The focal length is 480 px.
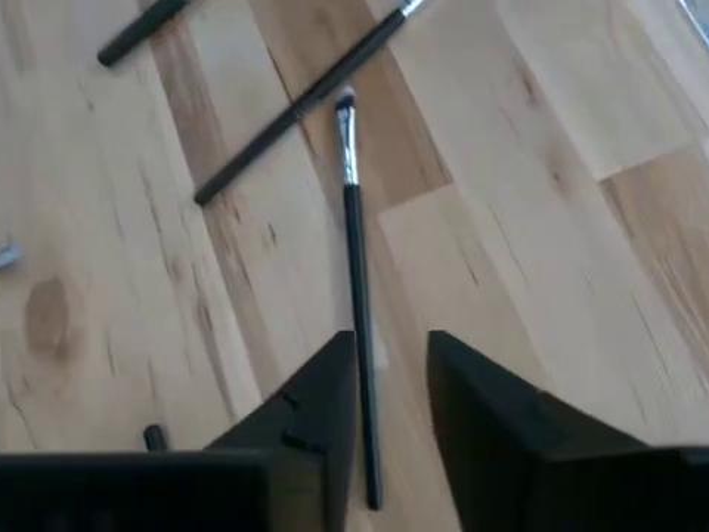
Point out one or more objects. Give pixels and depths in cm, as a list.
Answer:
- thin brush [355,281]: 16.2 cm

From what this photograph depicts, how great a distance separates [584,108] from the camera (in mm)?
171

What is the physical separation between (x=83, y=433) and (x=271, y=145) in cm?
11.9

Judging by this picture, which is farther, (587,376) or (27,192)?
(27,192)

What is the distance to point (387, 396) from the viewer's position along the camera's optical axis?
0.153m

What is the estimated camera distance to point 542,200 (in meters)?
0.164

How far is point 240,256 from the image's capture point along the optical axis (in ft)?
0.555

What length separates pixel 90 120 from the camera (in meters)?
0.189

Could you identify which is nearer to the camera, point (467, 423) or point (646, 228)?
point (467, 423)

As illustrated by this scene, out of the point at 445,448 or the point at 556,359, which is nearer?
the point at 445,448

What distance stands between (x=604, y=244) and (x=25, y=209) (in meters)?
0.210

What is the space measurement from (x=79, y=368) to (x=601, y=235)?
18.3 centimetres

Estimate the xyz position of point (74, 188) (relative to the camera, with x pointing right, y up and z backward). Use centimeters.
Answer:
(-10.7, 3.0, -18.2)

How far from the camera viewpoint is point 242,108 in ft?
0.602

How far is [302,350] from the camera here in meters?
0.159

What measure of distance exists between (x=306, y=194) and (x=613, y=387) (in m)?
0.119

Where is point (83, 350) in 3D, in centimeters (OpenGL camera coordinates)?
(-9.5, -3.0, -16.6)

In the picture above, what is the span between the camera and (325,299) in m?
0.163
